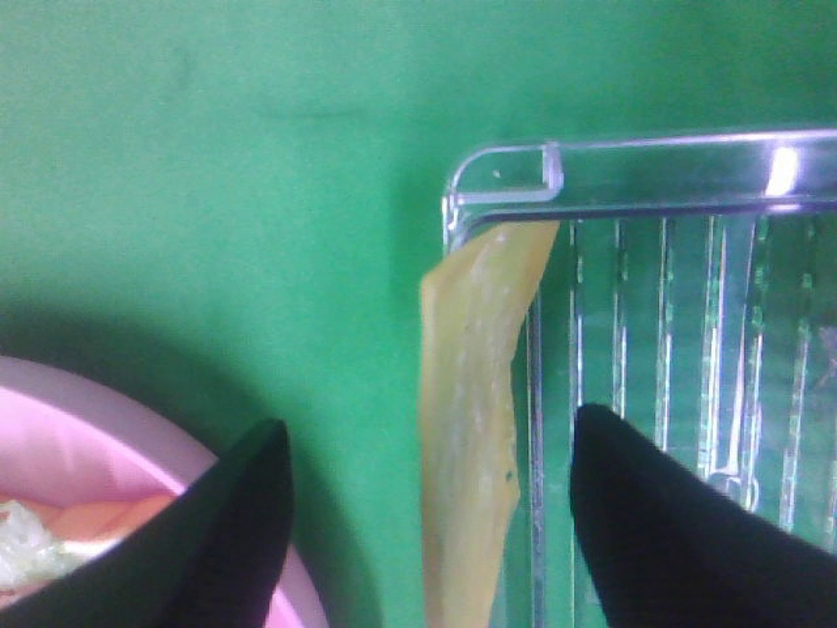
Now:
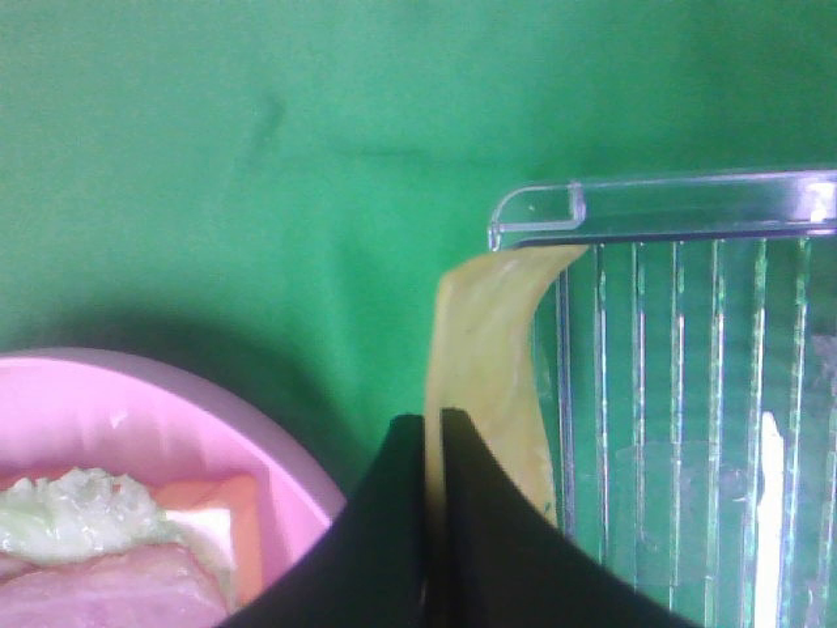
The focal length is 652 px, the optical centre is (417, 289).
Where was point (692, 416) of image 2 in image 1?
[679, 420]
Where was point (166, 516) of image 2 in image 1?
[65, 547]
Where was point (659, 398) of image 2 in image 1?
[642, 399]
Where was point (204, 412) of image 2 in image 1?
[100, 429]
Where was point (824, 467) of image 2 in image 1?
[828, 476]
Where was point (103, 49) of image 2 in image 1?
out of view
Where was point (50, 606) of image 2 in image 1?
out of view
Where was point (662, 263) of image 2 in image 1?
[649, 243]
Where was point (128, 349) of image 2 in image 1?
[21, 350]
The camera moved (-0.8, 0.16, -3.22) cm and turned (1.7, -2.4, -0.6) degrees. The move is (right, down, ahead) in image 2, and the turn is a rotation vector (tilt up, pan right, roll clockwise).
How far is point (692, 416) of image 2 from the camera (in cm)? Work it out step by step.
Same point in image 1: (679, 420)
Lens distortion: small
Without the rotation = (679, 420) rotated by (-1.7, 2.4, 0.6) degrees = (712, 446)
Shift in y = 446 − 416 = 30 px
Pixels from centre = 446 − 289 = 157 px
Depth = (focal length × move down − pixels from centre × move ahead) / shift = (652 × 0.16 − 157 × (-3.22)) / 30 = (104.32 − (-505.54)) / 30 = 609.86 / 30 = 20.3 cm
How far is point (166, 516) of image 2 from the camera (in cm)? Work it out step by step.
Same point in image 1: (65, 547)
Lens distortion: small
Without the rotation = (65, 547) rotated by (-1.7, 2.4, 0.6) degrees = (93, 560)
Shift in x = 93 − 166 = -73 px
Pixels from centre = 93 − 417 = -324 px
Depth = (focal length × move right − pixels from centre × move ahead) / shift = (652 × (-0.8) − (-324) × (-3.22)) / (-73) = (-521.6 − 1043.28) / (-73) = -1564.88 / (-73) = 21.4 cm
